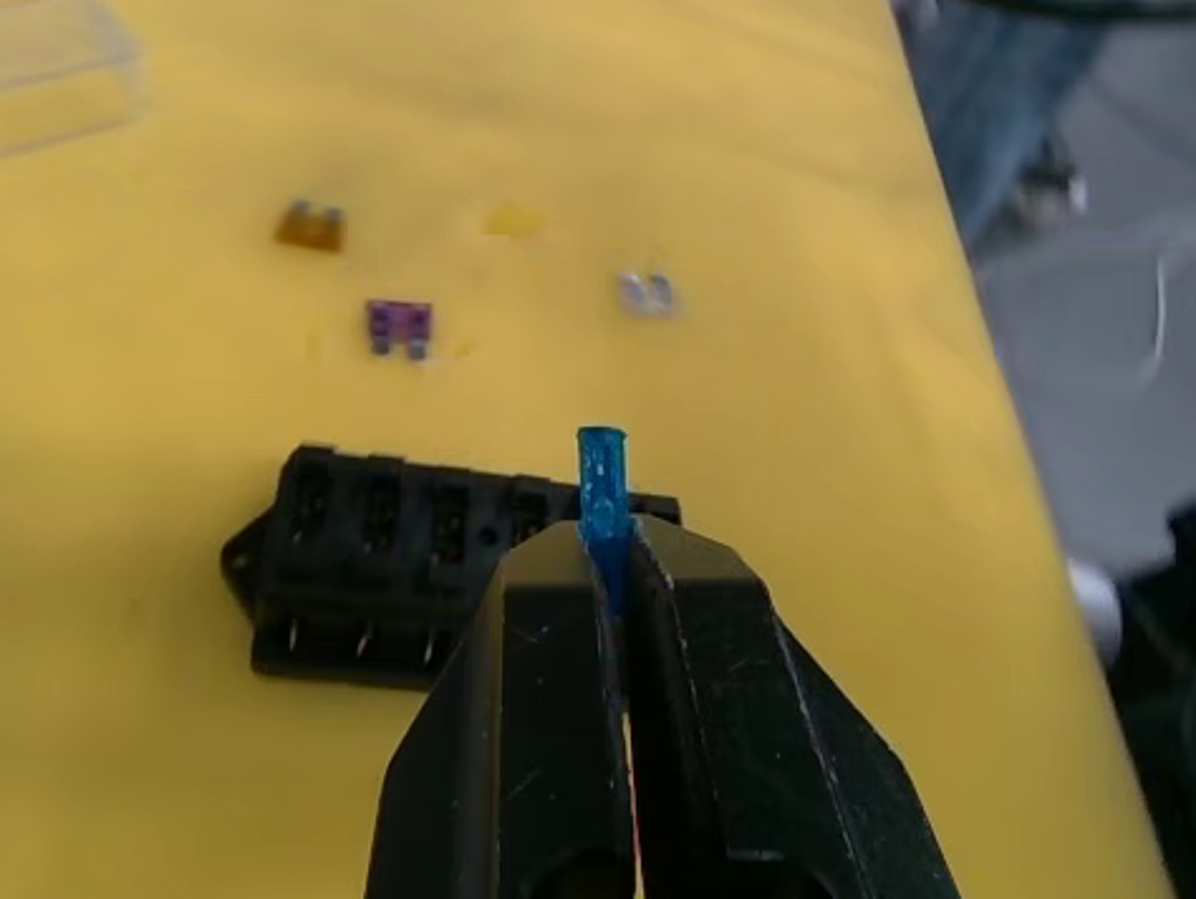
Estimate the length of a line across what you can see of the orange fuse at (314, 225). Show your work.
Real size ≈ 1.9 cm
Opposite edges: (280, 219), (345, 232)
Size in pixels = √((345 − 280)² + (232 − 219)²) = 66 px
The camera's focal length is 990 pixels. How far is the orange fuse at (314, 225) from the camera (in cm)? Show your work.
Depth = focal length × real size / size in pixels = 990 × 1.9 / 66 = 28.5 cm
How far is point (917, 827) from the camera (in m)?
0.062
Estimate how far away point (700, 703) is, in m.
0.066
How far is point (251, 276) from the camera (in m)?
0.282
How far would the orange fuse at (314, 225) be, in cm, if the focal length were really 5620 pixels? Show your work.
Depth = focal length × real size / size in pixels = 5620 × 1.9 / 66 = 161.8 cm
